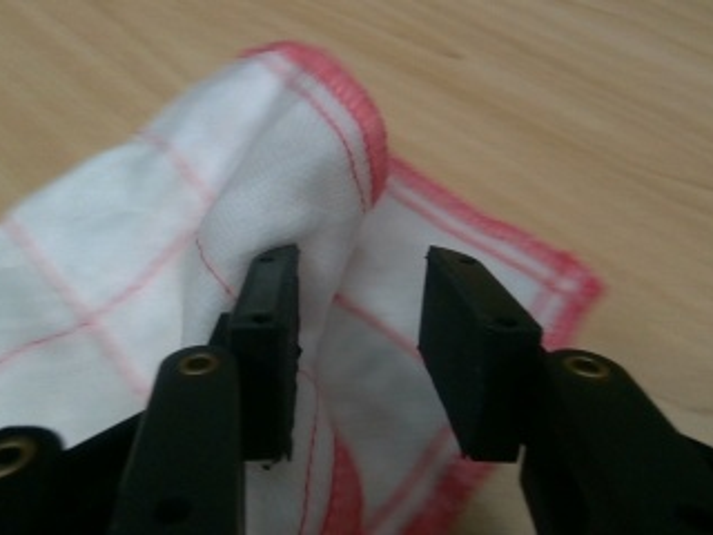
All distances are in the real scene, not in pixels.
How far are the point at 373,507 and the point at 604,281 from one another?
84mm

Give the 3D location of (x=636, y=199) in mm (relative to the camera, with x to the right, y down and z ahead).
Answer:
(81, -20, 149)

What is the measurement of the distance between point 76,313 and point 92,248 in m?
0.019

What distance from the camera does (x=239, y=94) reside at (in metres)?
0.147

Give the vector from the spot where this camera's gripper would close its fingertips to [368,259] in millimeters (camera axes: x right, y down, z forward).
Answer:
(4, -9, 20)

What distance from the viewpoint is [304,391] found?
0.088 meters

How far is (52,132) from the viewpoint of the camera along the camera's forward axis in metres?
0.152

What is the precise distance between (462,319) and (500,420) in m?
0.016

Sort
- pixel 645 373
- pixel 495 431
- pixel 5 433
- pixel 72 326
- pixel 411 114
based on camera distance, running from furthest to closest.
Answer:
pixel 411 114 → pixel 645 373 → pixel 72 326 → pixel 495 431 → pixel 5 433

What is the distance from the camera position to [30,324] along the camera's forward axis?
102 millimetres

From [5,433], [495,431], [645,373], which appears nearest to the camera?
[5,433]

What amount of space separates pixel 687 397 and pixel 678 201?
5.9 centimetres

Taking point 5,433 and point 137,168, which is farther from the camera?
point 137,168

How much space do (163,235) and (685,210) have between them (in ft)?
0.478

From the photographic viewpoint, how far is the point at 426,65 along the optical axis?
0.173 m

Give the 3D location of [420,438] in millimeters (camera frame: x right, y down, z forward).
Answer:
(14, 39, 113)

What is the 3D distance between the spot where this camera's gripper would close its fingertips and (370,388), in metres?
0.024

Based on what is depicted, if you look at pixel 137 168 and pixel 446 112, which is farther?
pixel 446 112

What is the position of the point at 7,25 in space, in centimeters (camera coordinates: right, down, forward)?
(-13.6, -9.5, 17.7)

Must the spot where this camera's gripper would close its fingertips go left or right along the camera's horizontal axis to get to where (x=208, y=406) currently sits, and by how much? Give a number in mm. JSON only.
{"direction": "left", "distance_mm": 17}

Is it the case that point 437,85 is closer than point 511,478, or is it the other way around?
point 511,478

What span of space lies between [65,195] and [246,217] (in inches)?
2.28

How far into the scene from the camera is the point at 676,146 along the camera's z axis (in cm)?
15.9

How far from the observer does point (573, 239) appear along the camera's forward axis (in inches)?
5.55

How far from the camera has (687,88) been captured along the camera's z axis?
0.171m

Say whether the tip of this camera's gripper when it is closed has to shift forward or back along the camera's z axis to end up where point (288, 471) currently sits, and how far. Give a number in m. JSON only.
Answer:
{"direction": "back", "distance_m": 0.032}

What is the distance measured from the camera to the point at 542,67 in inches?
6.85
